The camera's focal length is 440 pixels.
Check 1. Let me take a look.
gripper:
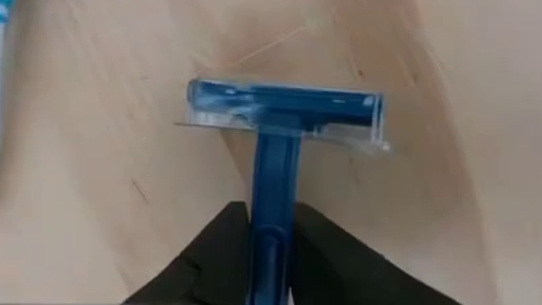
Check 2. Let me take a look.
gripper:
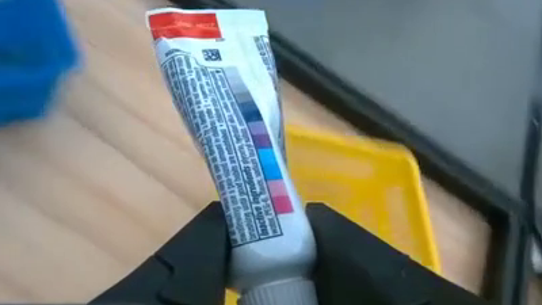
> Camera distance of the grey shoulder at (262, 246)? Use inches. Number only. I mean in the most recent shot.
3.6
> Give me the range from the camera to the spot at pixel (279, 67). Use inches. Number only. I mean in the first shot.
4.0
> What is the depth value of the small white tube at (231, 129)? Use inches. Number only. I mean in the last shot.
4.2
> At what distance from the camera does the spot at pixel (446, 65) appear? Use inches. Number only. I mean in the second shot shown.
79.9
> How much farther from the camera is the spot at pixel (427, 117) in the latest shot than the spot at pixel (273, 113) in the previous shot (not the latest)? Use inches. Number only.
66.8
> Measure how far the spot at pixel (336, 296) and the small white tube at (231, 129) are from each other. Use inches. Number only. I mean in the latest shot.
1.8
